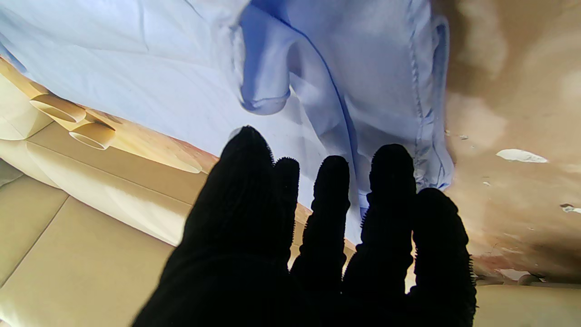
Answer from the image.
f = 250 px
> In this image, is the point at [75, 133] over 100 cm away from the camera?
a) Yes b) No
b) No
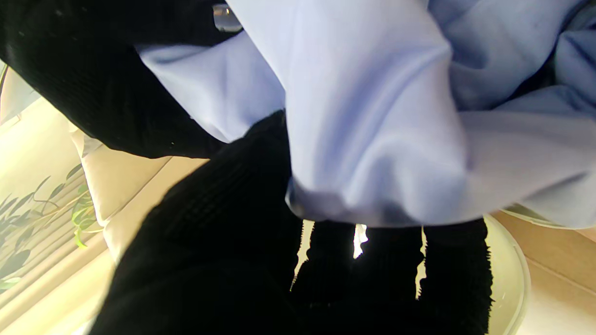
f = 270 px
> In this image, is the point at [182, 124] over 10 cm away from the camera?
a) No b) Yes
b) Yes
